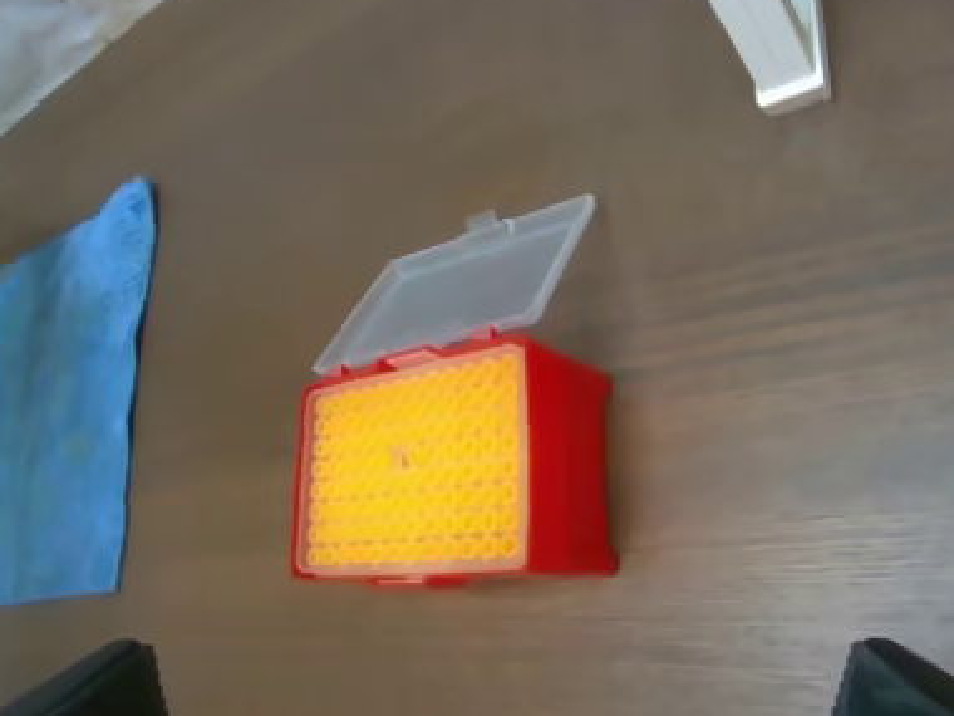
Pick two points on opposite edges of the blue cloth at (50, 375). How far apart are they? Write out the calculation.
Real span ≈ 30.1 cm
Opposite edges: (25, 602), (66, 235)
Span in the image = sqrt((66 - 25)^2 + (602 - 235)^2) = 369 px
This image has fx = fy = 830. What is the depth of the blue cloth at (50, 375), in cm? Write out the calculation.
Distance = focal length * real span / span in the image = 830 * 30.1 / 369 = 67.7 cm
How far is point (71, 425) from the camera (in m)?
0.617
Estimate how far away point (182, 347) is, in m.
0.544
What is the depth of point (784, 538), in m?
0.279
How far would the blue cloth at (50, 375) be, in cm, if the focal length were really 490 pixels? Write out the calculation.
Distance = focal length * real span / span in the image = 490 * 30.1 / 369 = 40.0 cm
